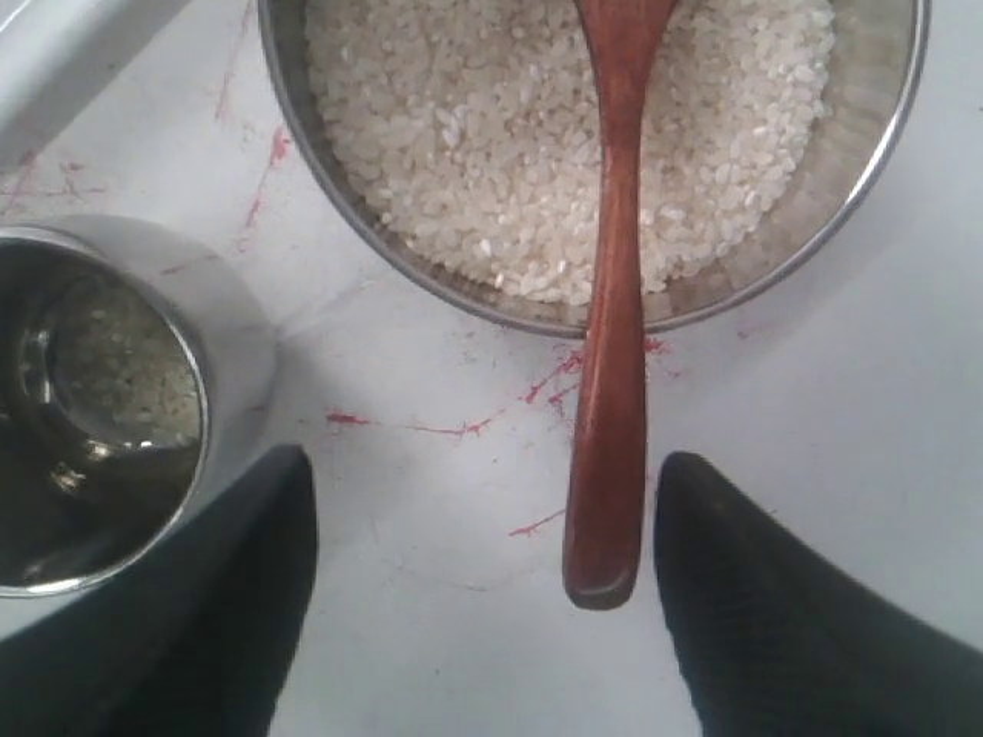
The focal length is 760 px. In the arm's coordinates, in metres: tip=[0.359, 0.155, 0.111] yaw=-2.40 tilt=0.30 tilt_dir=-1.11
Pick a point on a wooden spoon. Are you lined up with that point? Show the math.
Wooden spoon: at (610, 386)
Going straight down, the gripper lands at: (457, 425)
Error right in the image ~ 0.019 m
Error up in the image ~ 0.024 m
Image right, in the arm's axes = (cos(yaw), sin(yaw)) = (cos(-2.40), sin(-2.40)) = (-0.737, -0.675)
Image up, in the arm's axes = (-sin(yaw), cos(yaw)) = (0.675, -0.737)
Move = error right * image right + error up * image up = 0.019 * (-0.737, -0.675) + 0.024 * (0.675, -0.737) = (0.002, -0.031) m
Goal = tip + move = (0.359, 0.155) + (0.002, -0.031) = (0.361, 0.124) m
Length of the move = sqrt(0.002**2 + (-0.031)**2) = 0.031 m
Lined up (within 0.02 m)? 0.031 >= 0.02, so no
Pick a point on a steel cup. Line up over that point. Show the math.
Steel cup: at (108, 399)
Going straight down, the gripper lands at: (457, 425)
Error right in the image ~ -0.094 m
Error up in the image ~ 0.009 m
Image right, in the arm's axes = (cos(yaw), sin(yaw)) = (cos(-2.40), sin(-2.40)) = (-0.737, -0.675)
Image up, in the arm's axes = (-sin(yaw), cos(yaw)) = (0.675, -0.737)
Move = error right * image right + error up * image up = -0.094 * (-0.737, -0.675) + 0.009 * (0.675, -0.737) = (0.075, 0.057) m
Goal = tip + move = (0.359, 0.155) + (0.075, 0.057) = (0.434, 0.212) m
Length of the move = sqrt(0.075**2 + 0.057**2) = 0.094 m
Lined up before the move (within 0.02 m)? 0.094 >= 0.02, so no
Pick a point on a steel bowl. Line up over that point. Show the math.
Steel bowl: at (883, 138)
Going straight down, the gripper lands at: (457, 425)
Error right in the image ~ 0.080 m
Error up in the image ~ 0.073 m
Image right, in the arm's axes = (cos(yaw), sin(yaw)) = (cos(-2.40), sin(-2.40)) = (-0.737, -0.675)
Image up, in the arm's axes = (-sin(yaw), cos(yaw)) = (0.675, -0.737)
Move = error right * image right + error up * image up = 0.080 * (-0.737, -0.675) + 0.073 * (0.675, -0.737) = (-0.010, -0.108) m
Goal = tip + move = (0.359, 0.155) + (-0.010, -0.108) = (0.349, 0.047) m
Length of the move = sqrt((-0.010)**2 + (-0.108)**2) = 0.108 m
Lined up before the move (within 0.02 m)? 0.108 >= 0.02, so no
